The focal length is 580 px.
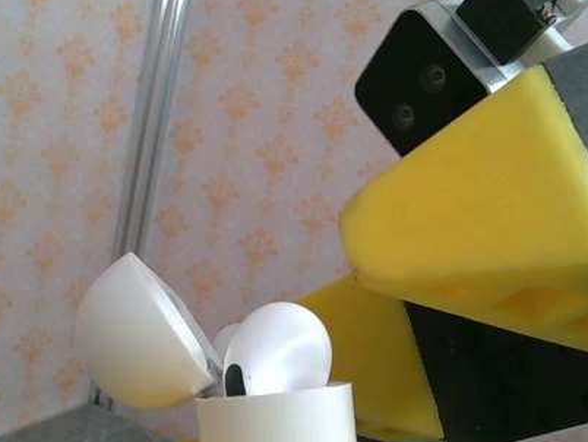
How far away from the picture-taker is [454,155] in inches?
3.50

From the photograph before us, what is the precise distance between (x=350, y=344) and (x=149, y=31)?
28.95 inches

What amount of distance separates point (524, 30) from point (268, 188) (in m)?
0.605

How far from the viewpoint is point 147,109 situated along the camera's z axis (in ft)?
2.643

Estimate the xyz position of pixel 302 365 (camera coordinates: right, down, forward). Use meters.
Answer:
(0.001, 0.021, 0.081)

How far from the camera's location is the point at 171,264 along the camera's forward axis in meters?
0.820

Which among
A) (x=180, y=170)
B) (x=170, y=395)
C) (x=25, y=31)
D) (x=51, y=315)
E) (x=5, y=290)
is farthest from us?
(x=180, y=170)

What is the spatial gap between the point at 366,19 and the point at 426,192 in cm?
67.2

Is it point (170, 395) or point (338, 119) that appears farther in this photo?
point (338, 119)

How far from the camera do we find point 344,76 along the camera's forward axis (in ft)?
2.373

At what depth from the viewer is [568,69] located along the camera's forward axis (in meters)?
0.089

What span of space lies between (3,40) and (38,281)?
28.8cm

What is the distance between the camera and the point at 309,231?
0.737 metres

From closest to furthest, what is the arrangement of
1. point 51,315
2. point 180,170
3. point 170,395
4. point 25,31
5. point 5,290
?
point 170,395 < point 25,31 < point 5,290 < point 51,315 < point 180,170

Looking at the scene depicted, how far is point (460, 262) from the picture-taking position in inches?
3.31

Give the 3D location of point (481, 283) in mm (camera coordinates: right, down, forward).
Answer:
(27, 9, 84)

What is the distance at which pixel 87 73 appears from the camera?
72.0 cm

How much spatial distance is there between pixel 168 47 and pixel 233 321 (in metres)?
0.385

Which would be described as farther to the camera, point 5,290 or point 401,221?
point 5,290

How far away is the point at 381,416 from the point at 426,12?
116mm

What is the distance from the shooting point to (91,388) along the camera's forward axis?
0.840 meters

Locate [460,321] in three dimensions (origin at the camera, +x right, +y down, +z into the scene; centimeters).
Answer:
(5.1, 3.1, 17.6)

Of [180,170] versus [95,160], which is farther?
[180,170]
